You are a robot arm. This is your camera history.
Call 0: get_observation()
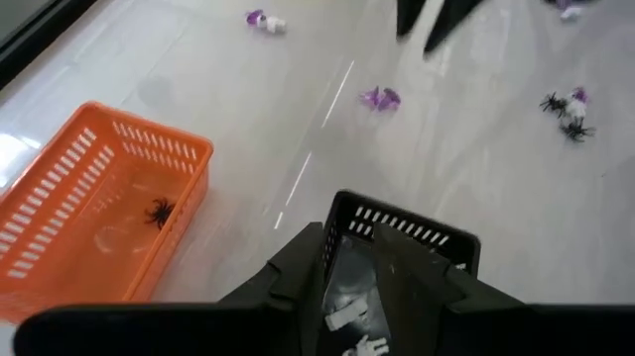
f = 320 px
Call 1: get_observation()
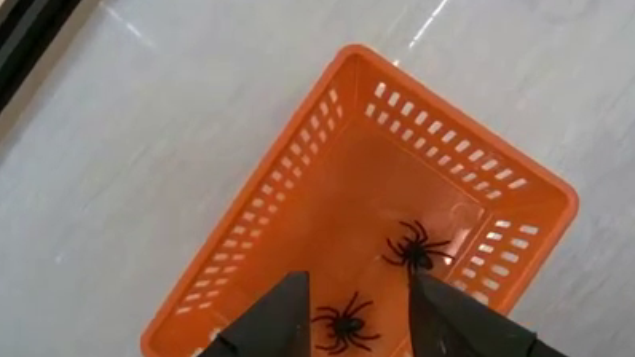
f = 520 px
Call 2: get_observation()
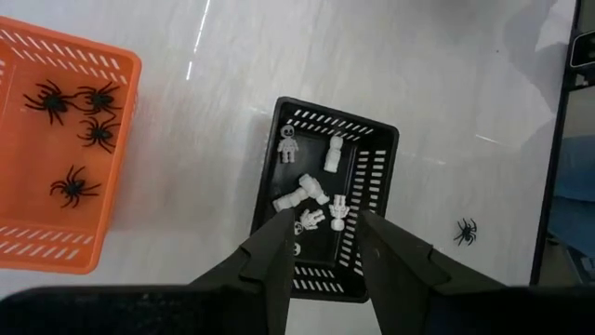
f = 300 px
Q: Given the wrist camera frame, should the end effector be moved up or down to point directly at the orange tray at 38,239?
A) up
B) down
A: B)
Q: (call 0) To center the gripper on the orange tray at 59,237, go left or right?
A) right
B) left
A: B)
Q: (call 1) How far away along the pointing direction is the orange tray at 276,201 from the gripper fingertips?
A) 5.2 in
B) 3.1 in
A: A)
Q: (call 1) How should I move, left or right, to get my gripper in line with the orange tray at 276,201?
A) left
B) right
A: A)
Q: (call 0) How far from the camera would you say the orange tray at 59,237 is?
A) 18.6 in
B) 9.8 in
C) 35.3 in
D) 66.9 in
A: B)
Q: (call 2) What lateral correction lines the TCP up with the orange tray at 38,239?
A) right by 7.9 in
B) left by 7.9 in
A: B)
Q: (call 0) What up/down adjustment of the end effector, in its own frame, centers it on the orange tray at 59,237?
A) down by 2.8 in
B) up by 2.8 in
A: A)
